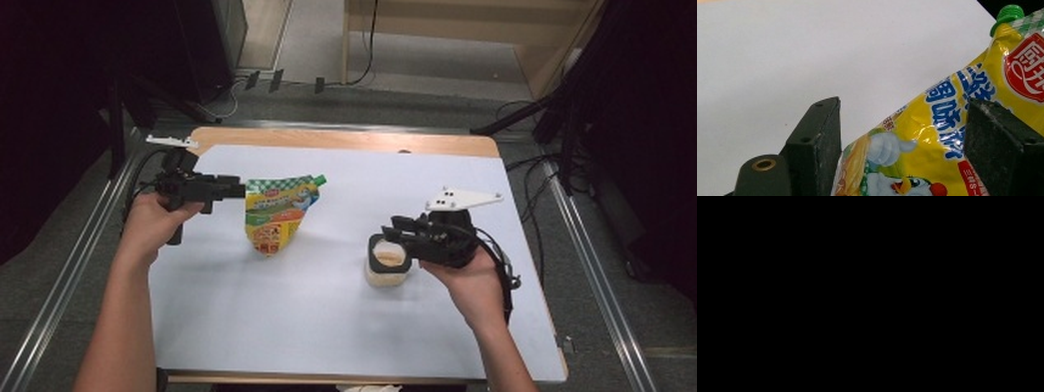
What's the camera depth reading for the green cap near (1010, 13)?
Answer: ~176 millimeters
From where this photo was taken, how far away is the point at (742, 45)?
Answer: ~272 millimeters
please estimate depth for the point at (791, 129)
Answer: ~243 millimeters
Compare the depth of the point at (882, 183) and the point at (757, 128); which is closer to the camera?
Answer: the point at (882, 183)
